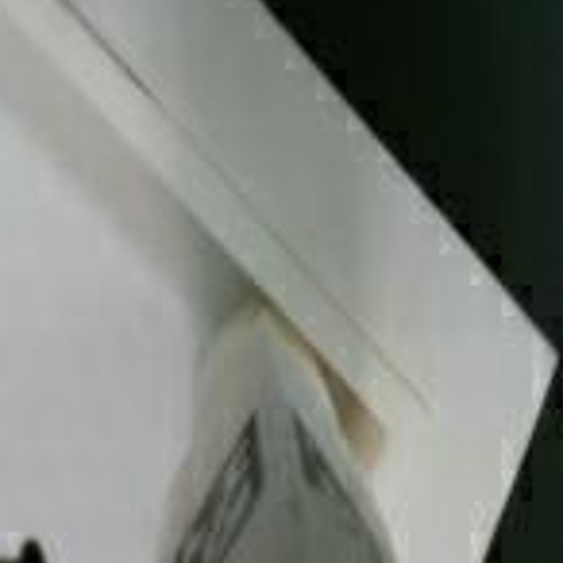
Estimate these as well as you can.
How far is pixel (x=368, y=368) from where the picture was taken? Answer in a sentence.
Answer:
It's about 5.0 in away.
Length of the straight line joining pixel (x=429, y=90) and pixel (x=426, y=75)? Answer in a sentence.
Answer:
That's roughly 0.1 in.
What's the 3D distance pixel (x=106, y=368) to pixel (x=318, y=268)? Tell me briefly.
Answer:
Close to 2.2 in.
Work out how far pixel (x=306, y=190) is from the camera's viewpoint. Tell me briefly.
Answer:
Approximately 4.8 in.
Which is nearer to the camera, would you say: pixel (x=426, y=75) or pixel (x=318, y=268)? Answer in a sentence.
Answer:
Pixel (x=318, y=268) is closer.
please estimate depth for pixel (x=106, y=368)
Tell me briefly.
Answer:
Roughly 5.8 in.
